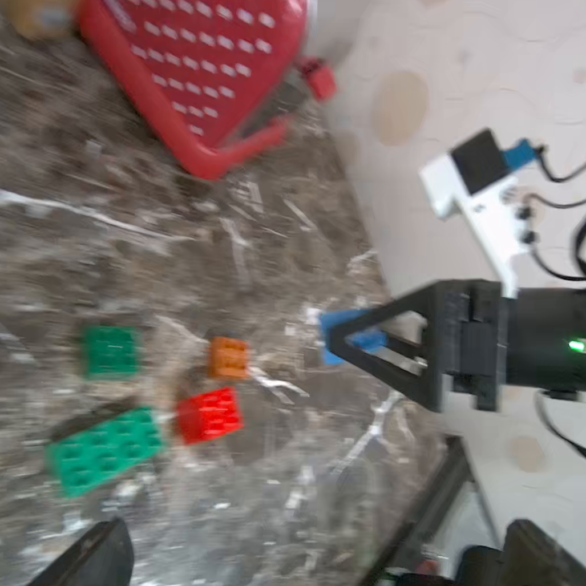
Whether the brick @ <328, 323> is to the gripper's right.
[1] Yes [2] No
1
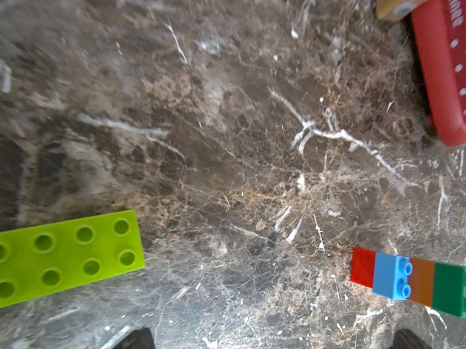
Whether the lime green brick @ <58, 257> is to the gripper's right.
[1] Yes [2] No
2
